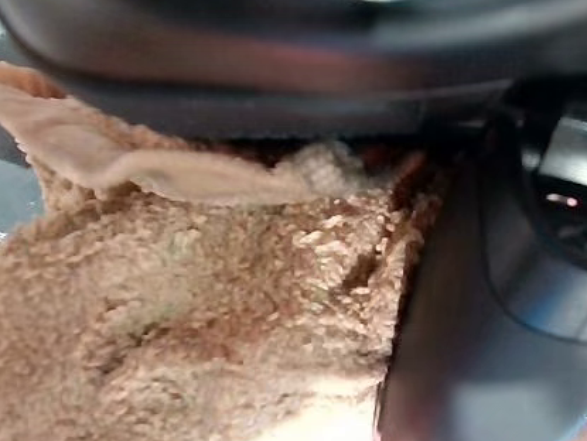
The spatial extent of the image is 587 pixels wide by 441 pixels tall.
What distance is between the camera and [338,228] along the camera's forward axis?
74 millimetres

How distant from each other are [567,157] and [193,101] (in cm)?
5.4

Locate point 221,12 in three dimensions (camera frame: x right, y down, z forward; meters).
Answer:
(-0.008, -0.024, 0.056)

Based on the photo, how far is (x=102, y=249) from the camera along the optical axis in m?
0.08

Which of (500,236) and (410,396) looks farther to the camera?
(410,396)

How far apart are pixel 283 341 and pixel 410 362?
2.4 cm

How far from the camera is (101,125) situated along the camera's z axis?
0.08m

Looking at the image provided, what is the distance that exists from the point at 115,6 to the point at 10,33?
18 mm

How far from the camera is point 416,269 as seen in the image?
72mm

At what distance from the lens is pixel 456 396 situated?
0.07 meters

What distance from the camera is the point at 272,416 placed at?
80mm

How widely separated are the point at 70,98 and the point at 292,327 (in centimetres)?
5.6

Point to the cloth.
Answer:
(161, 328)

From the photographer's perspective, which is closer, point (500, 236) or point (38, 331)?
point (500, 236)

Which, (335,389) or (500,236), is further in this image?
(335,389)

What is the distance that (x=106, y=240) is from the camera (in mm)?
83

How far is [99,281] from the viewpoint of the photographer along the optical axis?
8.4 cm

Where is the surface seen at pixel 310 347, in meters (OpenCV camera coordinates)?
(0.003, 0.023, 0.076)
